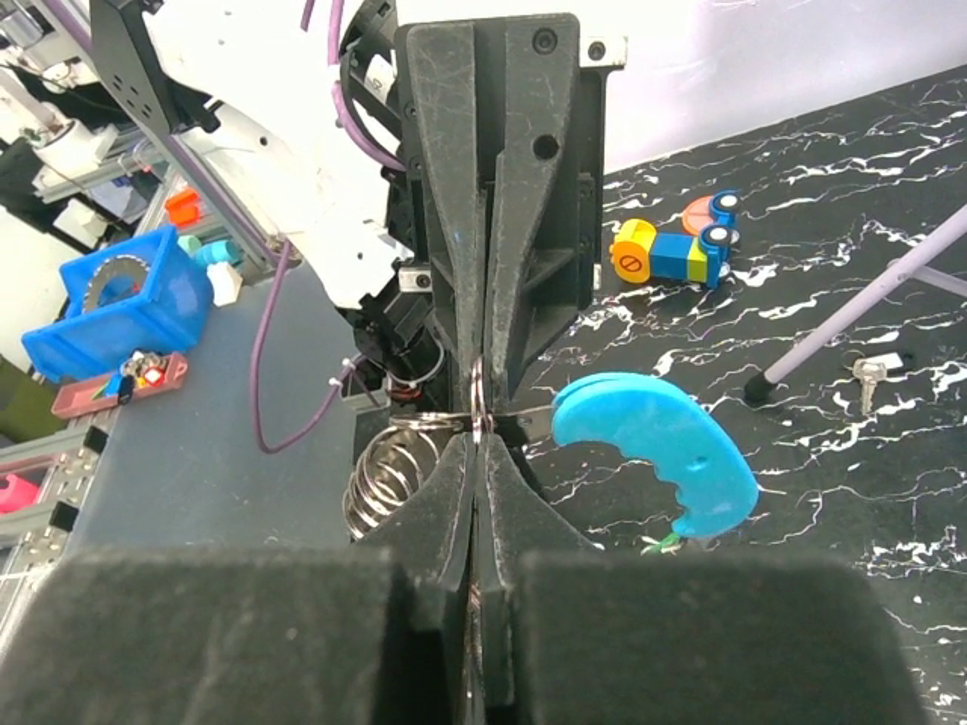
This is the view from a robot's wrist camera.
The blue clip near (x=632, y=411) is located 4 centimeters from the end effector's fingertips.
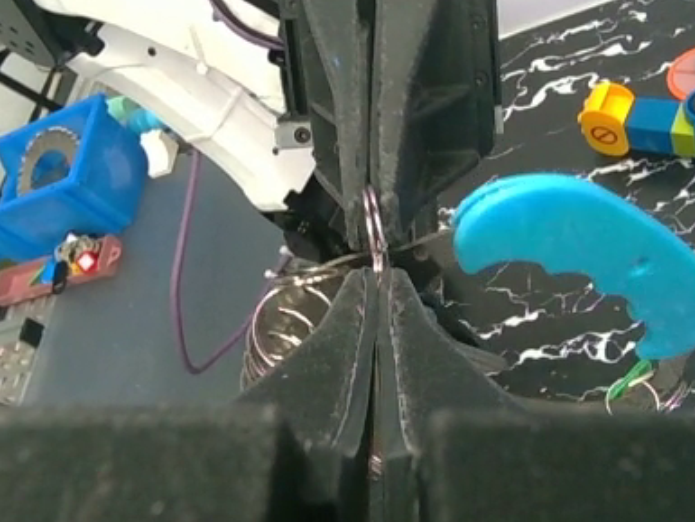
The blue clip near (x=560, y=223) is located 4 centimeters from the end effector's fingertips.
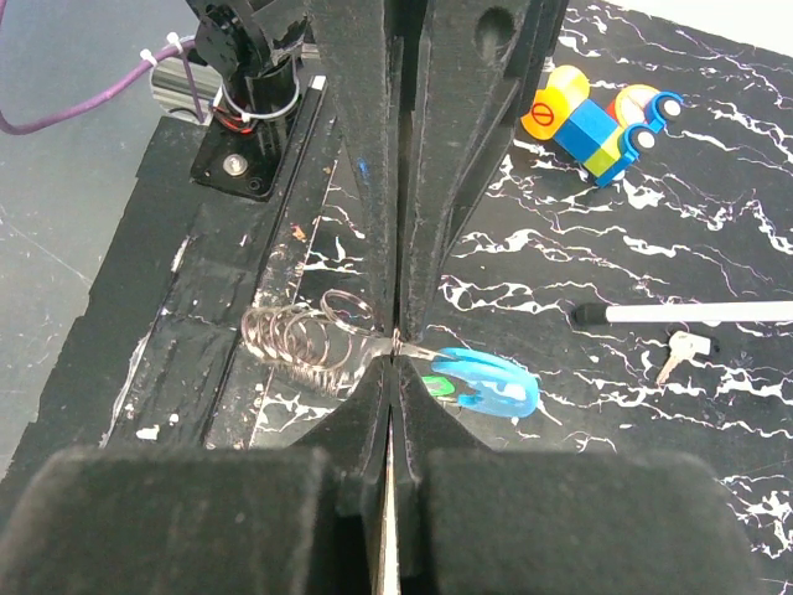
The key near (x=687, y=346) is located 38 centimeters from the end effector's fingertips.
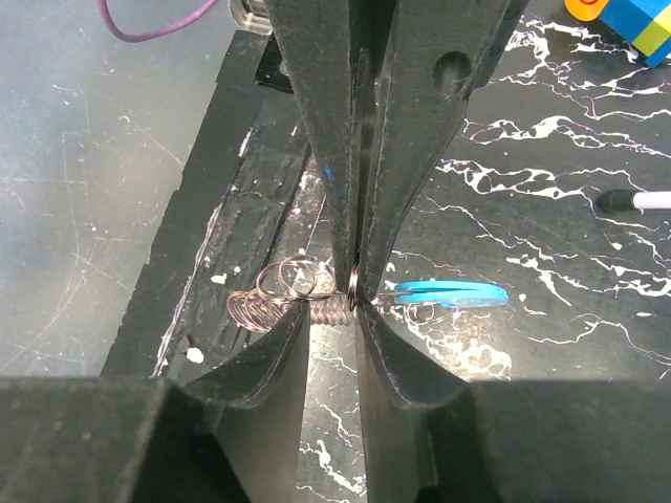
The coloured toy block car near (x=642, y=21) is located 39 centimeters from the end effector's fingertips.
